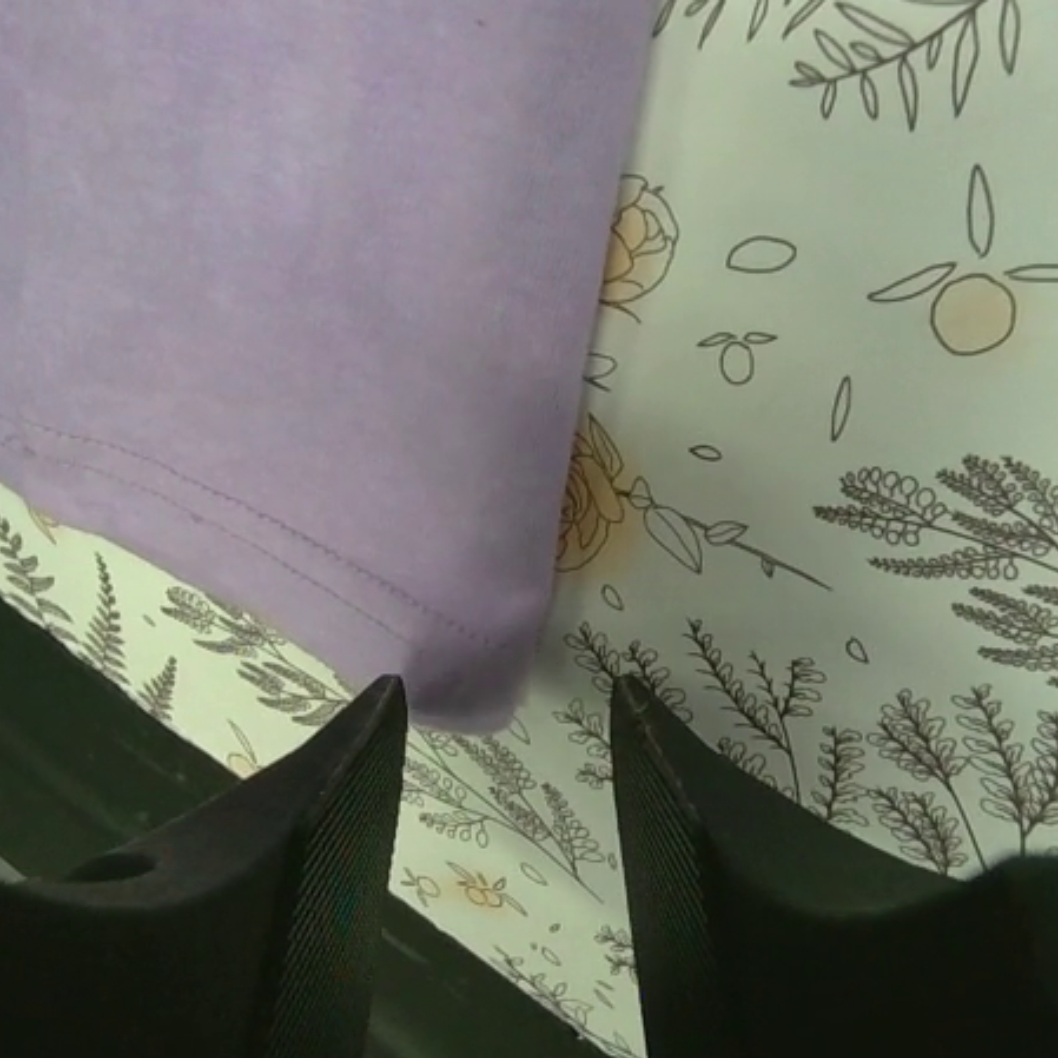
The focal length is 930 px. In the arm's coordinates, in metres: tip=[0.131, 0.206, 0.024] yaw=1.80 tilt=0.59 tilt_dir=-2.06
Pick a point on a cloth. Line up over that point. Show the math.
Cloth: at (269, 265)
Going straight down, the gripper lands at: (531, 665)
Error right in the image ≈ -0.045 m
Error up in the image ≈ 0.062 m
Image right, in the arm's axes = (cos(yaw), sin(yaw)) = (cos(1.80), sin(1.80)) = (-0.227, 0.974)
Image up, in the arm's axes = (-sin(yaw), cos(yaw)) = (-0.974, -0.227)
Move = error right * image right + error up * image up = -0.045 * (-0.227, 0.974) + 0.062 * (-0.974, -0.227) = (-0.050, -0.058) m
Target = tip + move = (0.131, 0.206) + (-0.050, -0.058) = (0.081, 0.148) m
Length of the move = sqrt((-0.050)^2 + (-0.058)^2) = 0.077 m
Lined up before the move (within 0.02 m)? 0.077 >= 0.02, so no
